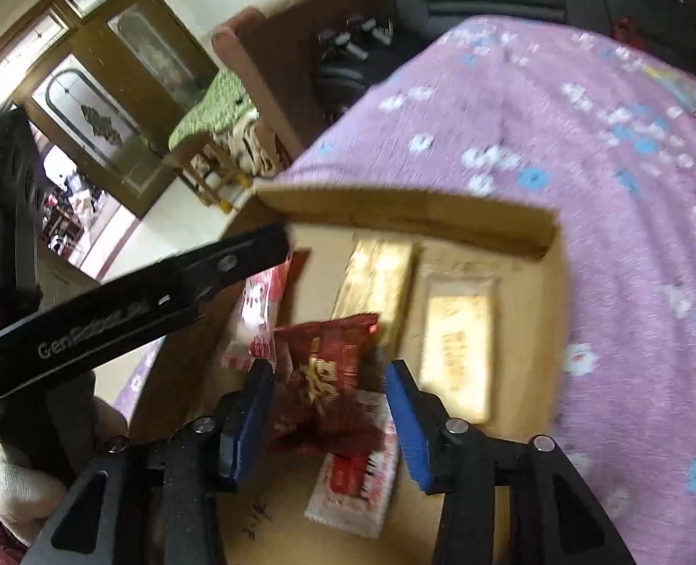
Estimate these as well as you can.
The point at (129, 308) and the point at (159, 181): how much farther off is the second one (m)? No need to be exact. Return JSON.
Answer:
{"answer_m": 2.4}
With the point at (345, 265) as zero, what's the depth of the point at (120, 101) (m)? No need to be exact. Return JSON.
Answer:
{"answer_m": 1.6}
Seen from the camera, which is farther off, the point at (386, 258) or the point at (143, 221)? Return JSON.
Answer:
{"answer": "point at (143, 221)"}
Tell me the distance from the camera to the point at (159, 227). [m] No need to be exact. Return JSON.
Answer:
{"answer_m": 2.1}
